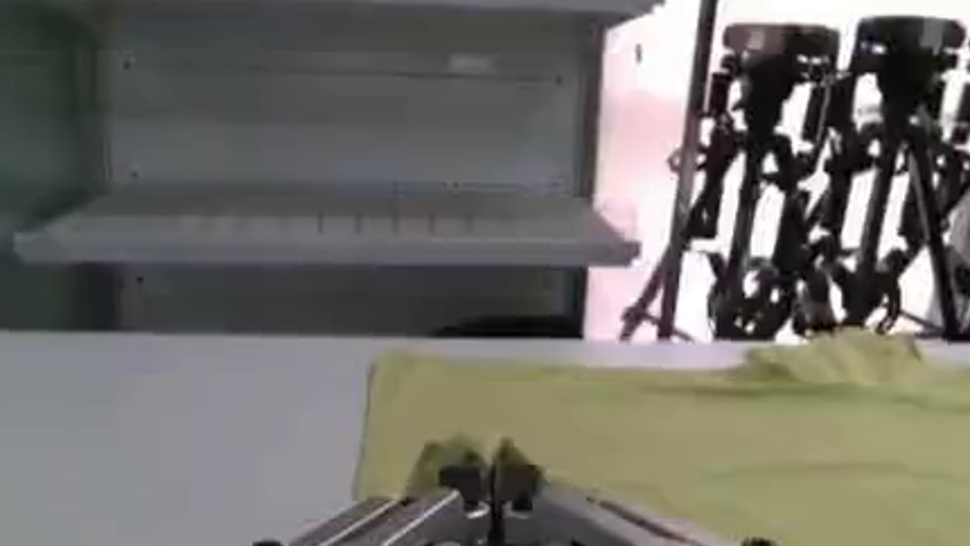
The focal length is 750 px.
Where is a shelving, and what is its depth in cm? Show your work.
Location: (199, 224)
Edge pixels: (41, 226), (612, 226)
Size in the image = 612 − 41 = 571 px
Real size ≈ 87.4 cm
Depth = focal length × real size ÷ size in the image = 750 × 87.4 ÷ 571 = 114.8 cm
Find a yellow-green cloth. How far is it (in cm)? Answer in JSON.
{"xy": [955, 495], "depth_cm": 40.4}
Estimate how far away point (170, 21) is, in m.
1.294
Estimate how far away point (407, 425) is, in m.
0.453
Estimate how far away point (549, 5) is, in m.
1.013
